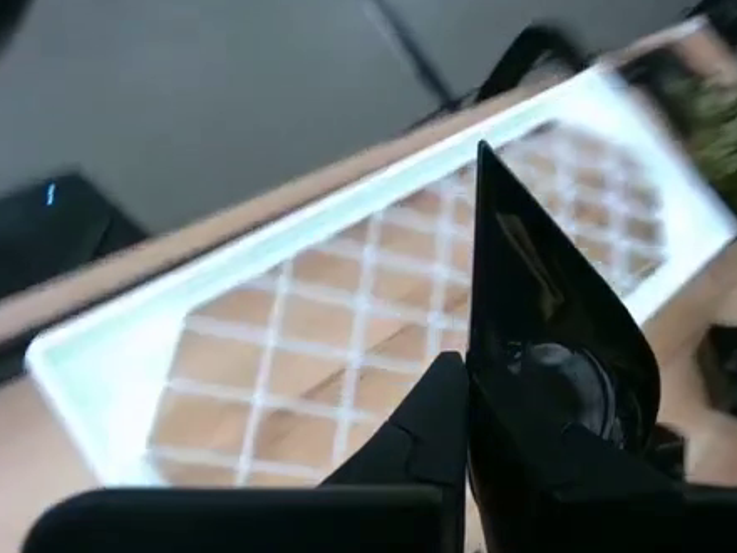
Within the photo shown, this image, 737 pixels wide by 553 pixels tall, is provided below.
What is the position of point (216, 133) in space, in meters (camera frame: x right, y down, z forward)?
(-0.373, -0.356, 1.396)

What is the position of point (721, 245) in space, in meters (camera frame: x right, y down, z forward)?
(0.216, -0.019, 0.312)

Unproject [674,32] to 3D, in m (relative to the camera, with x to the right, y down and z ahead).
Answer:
(0.371, -0.296, 0.628)

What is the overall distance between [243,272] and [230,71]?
139.5 cm

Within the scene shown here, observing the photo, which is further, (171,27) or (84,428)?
(171,27)

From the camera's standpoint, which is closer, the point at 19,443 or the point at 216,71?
the point at 19,443

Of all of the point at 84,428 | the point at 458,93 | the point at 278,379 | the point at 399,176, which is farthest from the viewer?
the point at 458,93

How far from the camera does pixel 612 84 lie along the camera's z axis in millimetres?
328

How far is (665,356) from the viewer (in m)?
0.457

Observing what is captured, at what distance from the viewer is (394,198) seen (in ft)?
0.889

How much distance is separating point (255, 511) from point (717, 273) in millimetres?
596

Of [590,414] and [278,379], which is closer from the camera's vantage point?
[590,414]

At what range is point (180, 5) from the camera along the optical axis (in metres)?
1.521

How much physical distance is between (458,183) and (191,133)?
1229 millimetres

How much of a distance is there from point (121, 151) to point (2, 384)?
1107 mm

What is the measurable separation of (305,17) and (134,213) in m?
0.799

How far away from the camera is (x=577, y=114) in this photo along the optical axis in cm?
32.4

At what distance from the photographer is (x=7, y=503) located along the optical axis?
304mm

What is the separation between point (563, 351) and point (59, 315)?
1.063 feet

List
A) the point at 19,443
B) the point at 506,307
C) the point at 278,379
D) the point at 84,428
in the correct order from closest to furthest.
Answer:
the point at 506,307 → the point at 84,428 → the point at 278,379 → the point at 19,443

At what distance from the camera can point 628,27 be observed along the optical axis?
2086 mm

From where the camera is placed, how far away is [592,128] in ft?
1.067

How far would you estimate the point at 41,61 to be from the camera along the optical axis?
1.348 m
